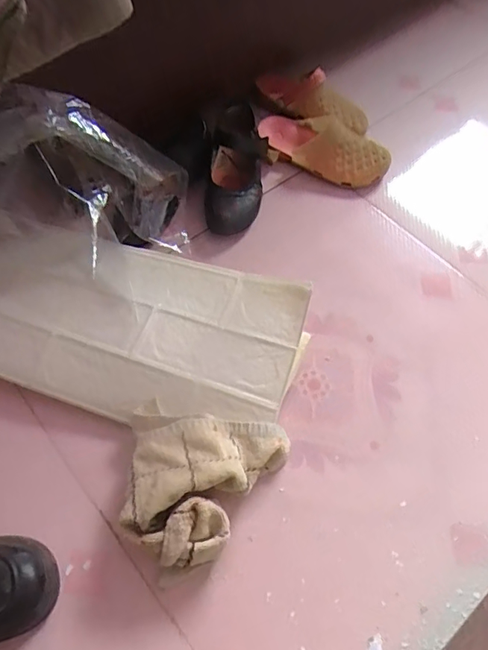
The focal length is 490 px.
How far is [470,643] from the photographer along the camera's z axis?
1.653 ft

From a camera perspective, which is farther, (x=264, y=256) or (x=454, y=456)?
(x=264, y=256)

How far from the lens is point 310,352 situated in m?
0.670

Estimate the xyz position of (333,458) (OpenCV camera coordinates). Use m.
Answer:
(0.111, 0.164, 0.606)

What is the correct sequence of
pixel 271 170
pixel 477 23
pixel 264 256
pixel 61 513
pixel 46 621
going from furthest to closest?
pixel 477 23
pixel 271 170
pixel 264 256
pixel 61 513
pixel 46 621

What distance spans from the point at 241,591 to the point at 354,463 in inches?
7.78

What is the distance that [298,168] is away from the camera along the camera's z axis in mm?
830

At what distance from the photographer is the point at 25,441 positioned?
61.3 centimetres

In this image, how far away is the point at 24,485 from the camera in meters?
0.599

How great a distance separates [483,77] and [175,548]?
102.1 centimetres

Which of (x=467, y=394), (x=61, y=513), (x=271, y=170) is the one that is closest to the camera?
(x=61, y=513)

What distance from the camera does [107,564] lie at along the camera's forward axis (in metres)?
0.542

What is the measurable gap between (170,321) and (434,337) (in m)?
0.366

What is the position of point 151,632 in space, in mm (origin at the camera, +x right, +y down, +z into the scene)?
(-97, 322, 513)

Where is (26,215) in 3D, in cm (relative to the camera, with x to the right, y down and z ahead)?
(-30.2, -15.2, 68.2)

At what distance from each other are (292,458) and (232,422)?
8.7 centimetres

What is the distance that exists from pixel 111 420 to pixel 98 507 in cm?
10.0

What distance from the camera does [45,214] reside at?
0.687 metres

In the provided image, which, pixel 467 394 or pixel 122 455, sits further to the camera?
pixel 467 394

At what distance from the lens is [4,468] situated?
60.8 centimetres

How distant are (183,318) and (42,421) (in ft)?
0.714

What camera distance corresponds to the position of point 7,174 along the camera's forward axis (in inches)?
24.00

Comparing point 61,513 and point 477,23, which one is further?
point 477,23
